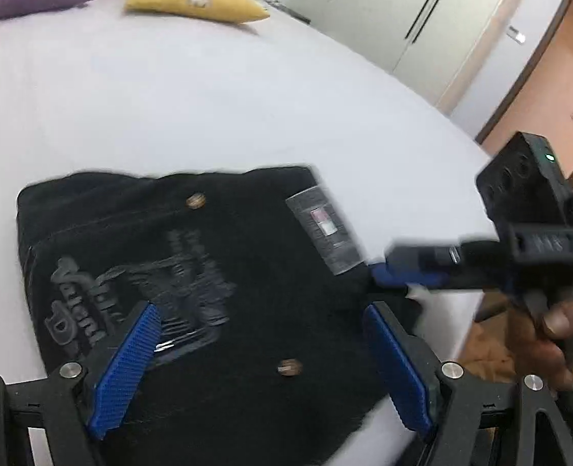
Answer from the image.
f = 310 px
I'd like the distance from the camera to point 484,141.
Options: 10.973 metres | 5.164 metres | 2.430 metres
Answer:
2.430 metres
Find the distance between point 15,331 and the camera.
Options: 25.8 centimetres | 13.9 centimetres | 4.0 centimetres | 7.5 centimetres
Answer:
13.9 centimetres
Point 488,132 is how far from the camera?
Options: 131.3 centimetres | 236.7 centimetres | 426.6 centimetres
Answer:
236.7 centimetres
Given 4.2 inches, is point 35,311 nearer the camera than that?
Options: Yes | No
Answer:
No
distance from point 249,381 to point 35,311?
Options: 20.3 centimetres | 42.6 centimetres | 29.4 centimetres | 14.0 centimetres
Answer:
14.0 centimetres
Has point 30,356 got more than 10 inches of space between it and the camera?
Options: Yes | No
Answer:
No
